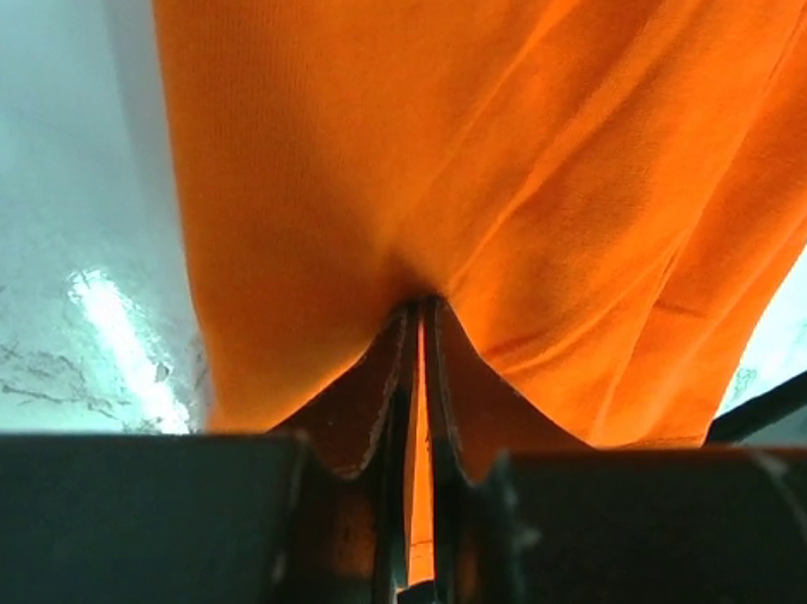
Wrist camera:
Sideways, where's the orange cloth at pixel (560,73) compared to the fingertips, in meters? Right by 0.028 metres.
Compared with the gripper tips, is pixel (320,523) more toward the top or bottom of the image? Bottom.
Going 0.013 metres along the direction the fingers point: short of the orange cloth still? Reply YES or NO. YES.
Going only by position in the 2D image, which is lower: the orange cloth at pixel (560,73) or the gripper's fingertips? The gripper's fingertips.
